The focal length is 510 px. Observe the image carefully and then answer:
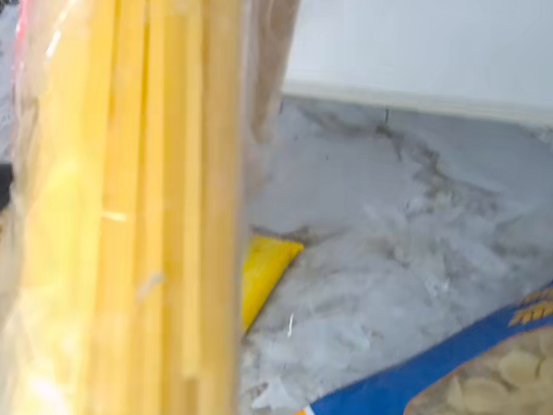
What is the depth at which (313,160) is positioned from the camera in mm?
525

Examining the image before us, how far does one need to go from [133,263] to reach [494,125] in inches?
19.71

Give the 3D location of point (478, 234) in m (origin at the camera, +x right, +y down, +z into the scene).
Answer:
(0.139, 0.019, 0.464)

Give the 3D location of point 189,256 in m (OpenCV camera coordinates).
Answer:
(-0.009, 0.005, 0.055)

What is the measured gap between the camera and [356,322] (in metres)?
0.439

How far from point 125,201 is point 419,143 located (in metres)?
0.482

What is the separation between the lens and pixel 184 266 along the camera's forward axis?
0.055m

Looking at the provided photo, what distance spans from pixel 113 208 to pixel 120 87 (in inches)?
0.55

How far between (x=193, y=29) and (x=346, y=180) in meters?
0.451

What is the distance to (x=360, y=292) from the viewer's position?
1.478ft

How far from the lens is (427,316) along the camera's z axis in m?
0.436

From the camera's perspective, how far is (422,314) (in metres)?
0.437

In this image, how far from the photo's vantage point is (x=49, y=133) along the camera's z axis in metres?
0.057

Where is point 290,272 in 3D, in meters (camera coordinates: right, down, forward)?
(0.007, 0.052, 0.468)

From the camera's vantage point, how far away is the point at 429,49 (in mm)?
483

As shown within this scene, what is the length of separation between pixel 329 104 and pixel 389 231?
0.146m

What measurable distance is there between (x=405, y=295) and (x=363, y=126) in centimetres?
16.2

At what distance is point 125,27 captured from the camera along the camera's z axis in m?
0.060
